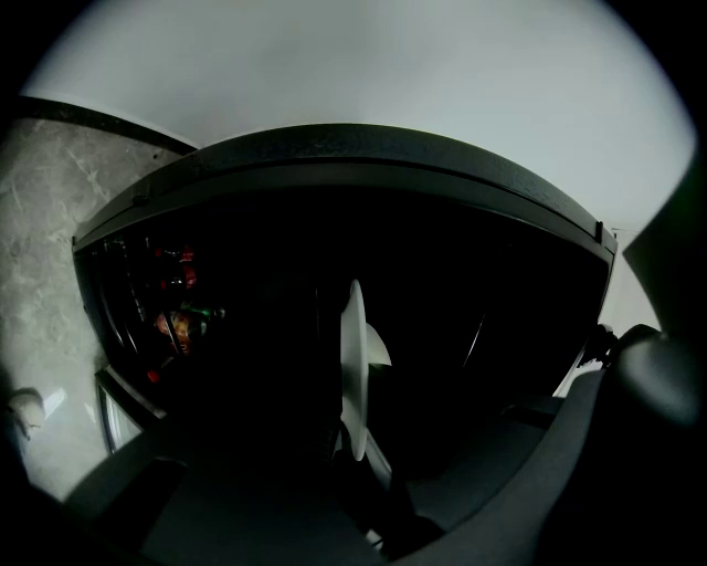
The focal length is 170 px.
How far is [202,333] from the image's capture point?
0.857 ft

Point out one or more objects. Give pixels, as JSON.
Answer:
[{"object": "white plate", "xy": [352, 369]}, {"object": "dark fridge", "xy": [363, 244]}]
